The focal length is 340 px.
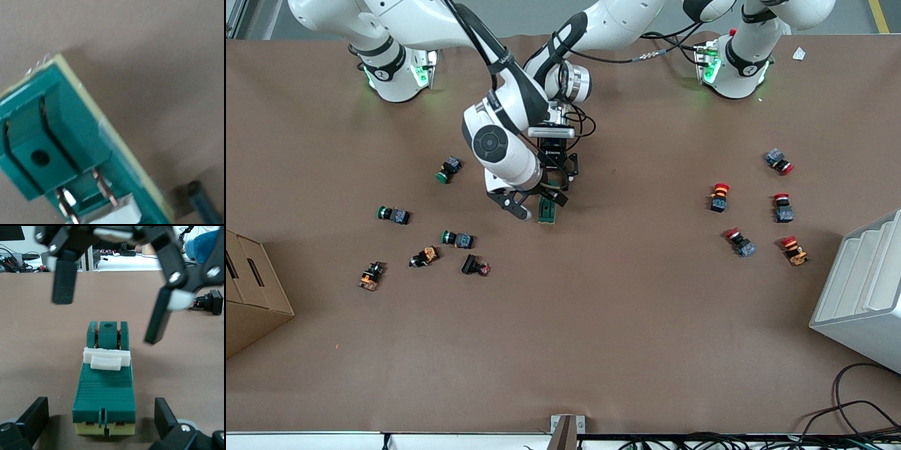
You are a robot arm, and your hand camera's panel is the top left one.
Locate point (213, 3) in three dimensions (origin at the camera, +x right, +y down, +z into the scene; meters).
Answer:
(0.048, -0.051, 0.165)

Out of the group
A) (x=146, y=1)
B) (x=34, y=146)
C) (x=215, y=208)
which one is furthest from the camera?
(x=215, y=208)

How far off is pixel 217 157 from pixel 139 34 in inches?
3.23

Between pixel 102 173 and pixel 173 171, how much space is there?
0.177ft

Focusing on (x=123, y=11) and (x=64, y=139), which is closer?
(x=64, y=139)

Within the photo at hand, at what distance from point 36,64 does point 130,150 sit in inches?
2.78

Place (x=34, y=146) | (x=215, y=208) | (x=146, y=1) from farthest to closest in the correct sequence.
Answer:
(x=215, y=208) > (x=146, y=1) > (x=34, y=146)

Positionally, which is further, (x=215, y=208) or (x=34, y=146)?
(x=215, y=208)

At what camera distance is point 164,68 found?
177 mm

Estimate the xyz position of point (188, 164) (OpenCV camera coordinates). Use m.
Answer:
(0.043, 0.030, 0.198)

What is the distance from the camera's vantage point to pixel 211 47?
17.2 cm

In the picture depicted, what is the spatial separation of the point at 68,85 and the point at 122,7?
0.151ft

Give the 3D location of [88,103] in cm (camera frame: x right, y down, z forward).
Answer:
(-1.2, -0.5, 17.8)

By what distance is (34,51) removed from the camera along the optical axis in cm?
17.7

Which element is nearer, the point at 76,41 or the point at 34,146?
the point at 34,146

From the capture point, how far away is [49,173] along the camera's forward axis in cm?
14.7

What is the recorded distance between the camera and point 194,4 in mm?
165

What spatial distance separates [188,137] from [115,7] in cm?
8.0

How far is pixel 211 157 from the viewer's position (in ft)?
0.643

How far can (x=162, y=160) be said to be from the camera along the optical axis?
198mm

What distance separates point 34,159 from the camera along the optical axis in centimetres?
14.6

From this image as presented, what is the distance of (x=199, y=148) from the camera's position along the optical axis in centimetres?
19.4
